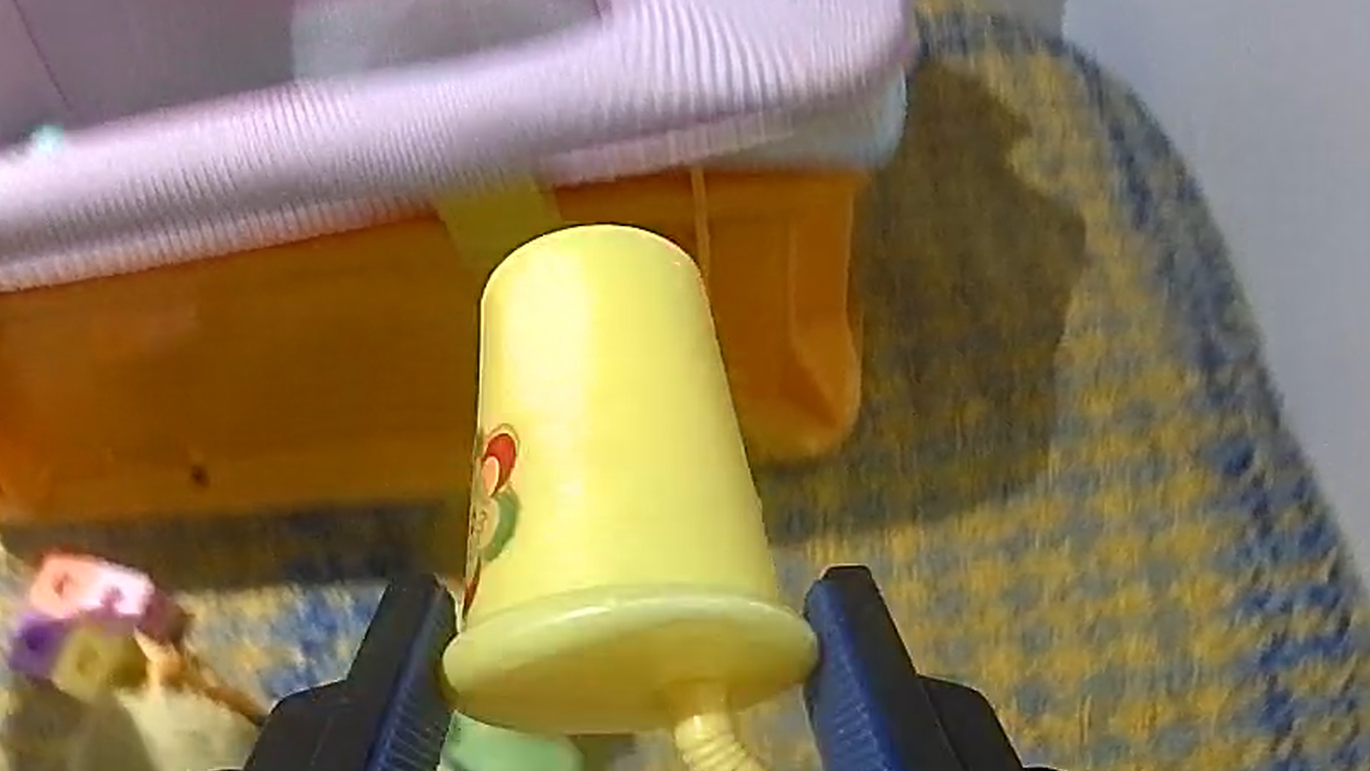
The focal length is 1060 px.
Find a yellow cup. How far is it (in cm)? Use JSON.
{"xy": [612, 472], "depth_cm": 11.1}
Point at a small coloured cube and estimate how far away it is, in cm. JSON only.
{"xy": [84, 597], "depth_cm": 26.7}
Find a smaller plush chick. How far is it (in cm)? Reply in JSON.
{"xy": [156, 735], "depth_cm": 21.5}
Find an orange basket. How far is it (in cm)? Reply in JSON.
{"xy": [370, 369], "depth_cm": 26.2}
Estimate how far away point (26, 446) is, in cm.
28.1
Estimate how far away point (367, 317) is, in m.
0.241
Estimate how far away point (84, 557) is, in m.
0.287
